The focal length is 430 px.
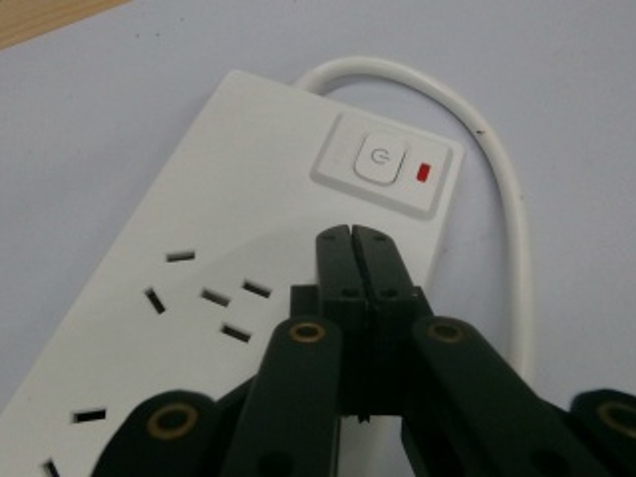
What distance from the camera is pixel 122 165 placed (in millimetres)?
159

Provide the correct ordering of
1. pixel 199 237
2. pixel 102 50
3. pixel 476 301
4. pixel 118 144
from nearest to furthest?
1. pixel 199 237
2. pixel 476 301
3. pixel 118 144
4. pixel 102 50

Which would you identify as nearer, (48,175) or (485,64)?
(48,175)

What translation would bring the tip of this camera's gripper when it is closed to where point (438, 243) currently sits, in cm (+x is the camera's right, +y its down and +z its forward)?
(2.8, -0.6, 1.0)

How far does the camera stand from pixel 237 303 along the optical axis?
11.3 cm

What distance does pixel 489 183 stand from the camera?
16.2cm

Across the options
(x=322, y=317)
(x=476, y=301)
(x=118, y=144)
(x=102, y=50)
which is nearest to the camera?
(x=322, y=317)

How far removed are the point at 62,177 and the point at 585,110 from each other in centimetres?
20.8

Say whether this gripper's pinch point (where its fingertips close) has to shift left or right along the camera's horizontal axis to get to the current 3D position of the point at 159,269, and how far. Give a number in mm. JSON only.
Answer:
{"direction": "left", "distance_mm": 49}

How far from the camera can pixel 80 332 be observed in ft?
0.354

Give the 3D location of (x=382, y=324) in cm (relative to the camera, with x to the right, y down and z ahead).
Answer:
(1.1, 1.5, 7.7)

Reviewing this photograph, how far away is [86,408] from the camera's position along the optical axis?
0.329 ft

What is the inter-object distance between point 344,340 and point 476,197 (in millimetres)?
102

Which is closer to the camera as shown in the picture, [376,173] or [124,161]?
[376,173]

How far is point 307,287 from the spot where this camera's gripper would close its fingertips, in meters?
0.019

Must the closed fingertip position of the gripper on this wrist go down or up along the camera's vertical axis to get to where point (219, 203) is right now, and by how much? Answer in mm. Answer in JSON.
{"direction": "up", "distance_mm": 18}

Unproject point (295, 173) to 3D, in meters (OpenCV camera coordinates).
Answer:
(-0.007, -0.019, 0.131)

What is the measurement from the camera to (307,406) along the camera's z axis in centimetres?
5.7

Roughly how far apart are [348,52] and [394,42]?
0.072 ft

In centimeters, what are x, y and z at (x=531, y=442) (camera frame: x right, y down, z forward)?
(2.5, 2.4, 5.1)

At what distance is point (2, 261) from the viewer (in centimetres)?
14.1

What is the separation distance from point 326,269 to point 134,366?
0.056 metres

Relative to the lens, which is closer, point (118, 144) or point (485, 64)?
point (118, 144)

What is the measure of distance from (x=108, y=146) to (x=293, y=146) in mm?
78

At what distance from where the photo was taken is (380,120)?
5.56 inches

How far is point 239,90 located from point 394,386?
0.109m

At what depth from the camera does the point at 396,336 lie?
0.078 meters
